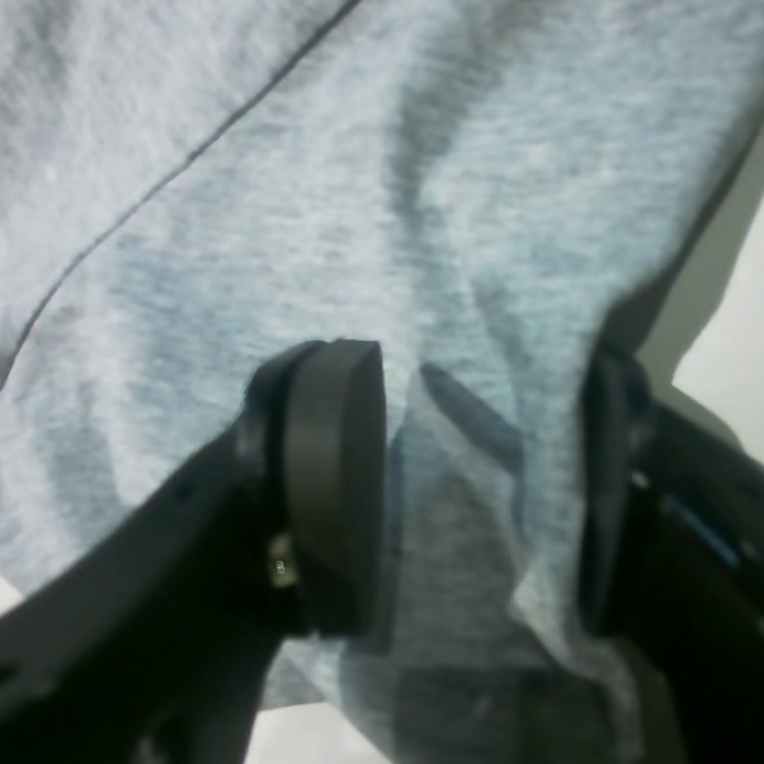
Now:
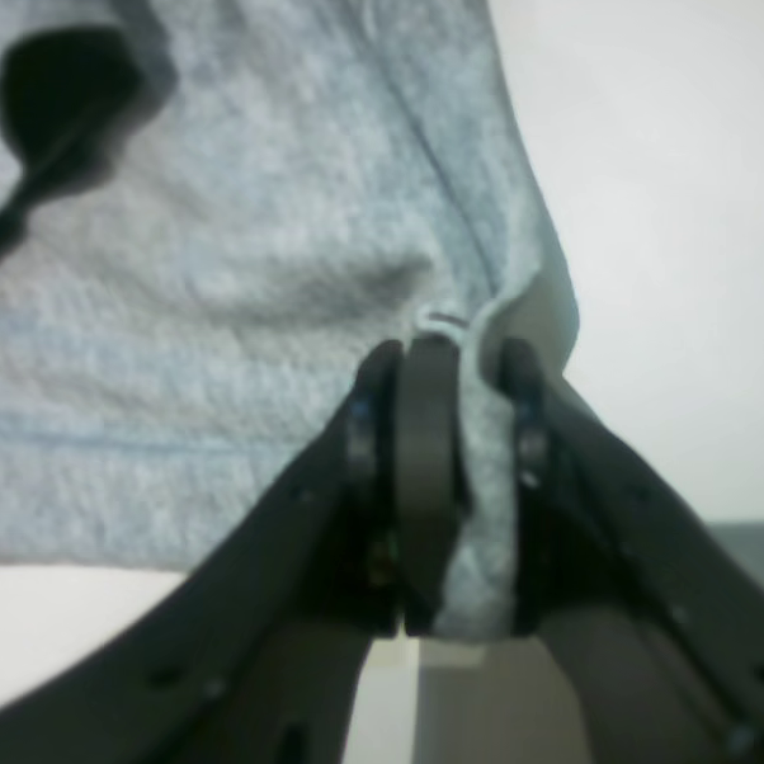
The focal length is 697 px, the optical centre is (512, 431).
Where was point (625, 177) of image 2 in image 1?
out of view
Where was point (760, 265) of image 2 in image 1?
out of view
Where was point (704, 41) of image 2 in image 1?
out of view
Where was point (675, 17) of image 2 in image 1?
out of view
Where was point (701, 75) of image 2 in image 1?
out of view
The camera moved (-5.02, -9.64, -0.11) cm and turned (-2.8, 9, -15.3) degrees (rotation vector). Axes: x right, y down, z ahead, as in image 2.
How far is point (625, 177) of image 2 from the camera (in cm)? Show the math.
In image 1: out of view, so can't triangulate
Depth ≈ 14.3 cm
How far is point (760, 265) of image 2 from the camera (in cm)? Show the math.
In image 1: out of view, so can't triangulate
Depth ≈ 13.9 cm
